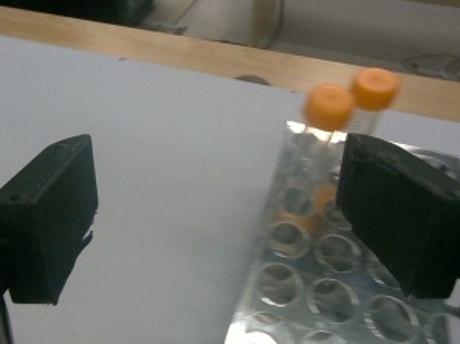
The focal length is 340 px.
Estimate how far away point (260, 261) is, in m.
0.158
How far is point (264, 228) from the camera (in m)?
0.170
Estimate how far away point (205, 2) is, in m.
2.013
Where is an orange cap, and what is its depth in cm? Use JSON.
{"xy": [377, 82], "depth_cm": 15.7}
